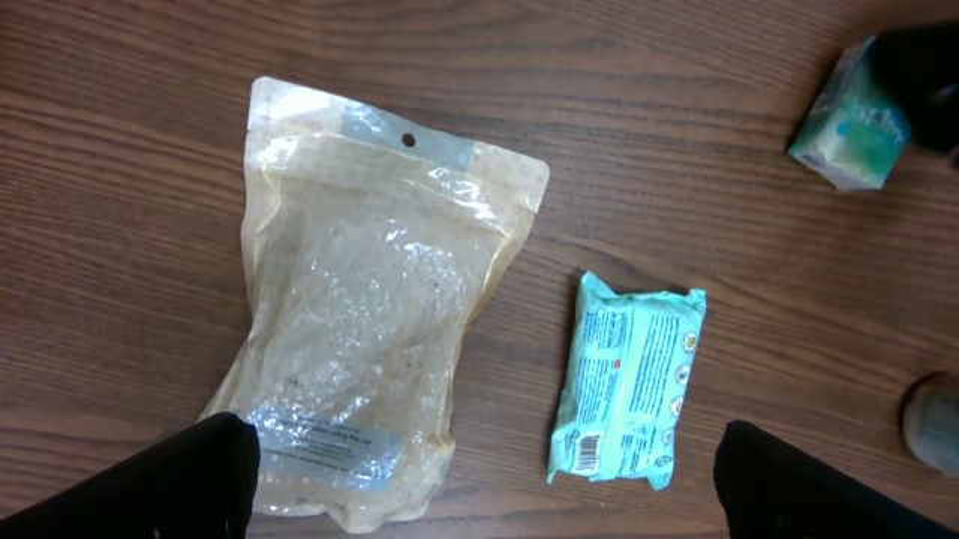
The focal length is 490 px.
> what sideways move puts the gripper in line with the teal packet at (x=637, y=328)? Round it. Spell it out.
right: nine centimetres
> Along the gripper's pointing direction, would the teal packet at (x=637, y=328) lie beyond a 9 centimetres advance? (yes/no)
yes
